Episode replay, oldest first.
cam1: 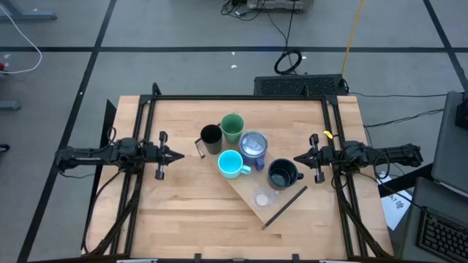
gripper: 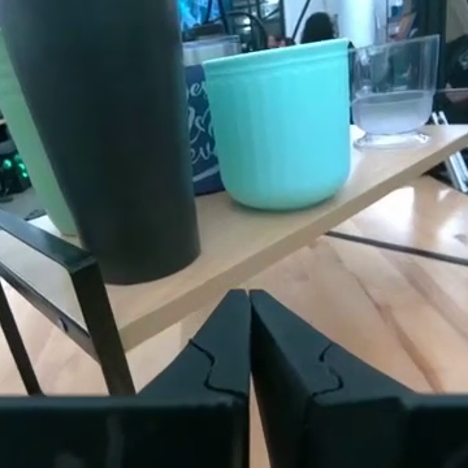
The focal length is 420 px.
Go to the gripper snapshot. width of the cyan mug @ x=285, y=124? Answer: 7.8 cm
